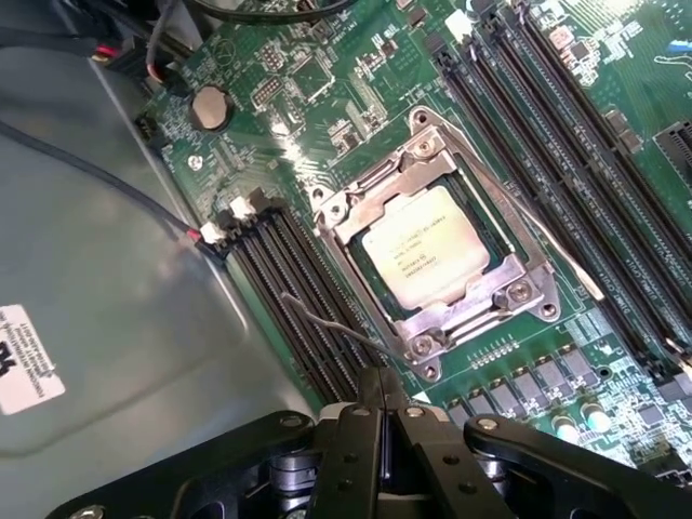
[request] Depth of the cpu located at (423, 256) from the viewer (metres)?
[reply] 0.177
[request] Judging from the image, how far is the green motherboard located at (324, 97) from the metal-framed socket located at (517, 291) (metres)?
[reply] 0.118
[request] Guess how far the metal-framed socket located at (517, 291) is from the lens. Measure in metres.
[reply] 0.168
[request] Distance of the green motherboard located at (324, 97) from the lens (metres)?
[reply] 0.191
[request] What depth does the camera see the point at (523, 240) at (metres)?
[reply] 0.169
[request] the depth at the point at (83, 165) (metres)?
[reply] 0.174
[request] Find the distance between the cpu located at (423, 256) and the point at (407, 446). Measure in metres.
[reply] 0.094
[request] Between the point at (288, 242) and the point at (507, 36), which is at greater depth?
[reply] point at (288, 242)
